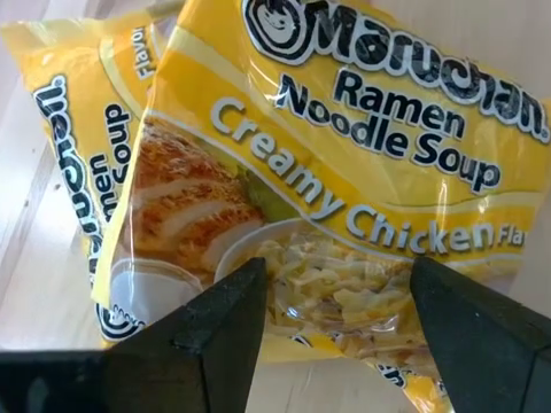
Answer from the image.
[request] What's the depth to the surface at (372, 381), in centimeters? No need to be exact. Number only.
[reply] 12
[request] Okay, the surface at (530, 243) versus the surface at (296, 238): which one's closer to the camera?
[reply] surface at (296, 238)
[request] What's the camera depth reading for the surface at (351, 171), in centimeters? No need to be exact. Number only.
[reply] 8
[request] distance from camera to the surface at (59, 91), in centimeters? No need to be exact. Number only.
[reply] 12
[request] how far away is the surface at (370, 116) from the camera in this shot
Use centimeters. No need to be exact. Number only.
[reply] 8
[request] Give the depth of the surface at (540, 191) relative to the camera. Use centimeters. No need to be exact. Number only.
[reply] 9
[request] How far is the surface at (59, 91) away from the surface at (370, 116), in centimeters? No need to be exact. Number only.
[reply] 9
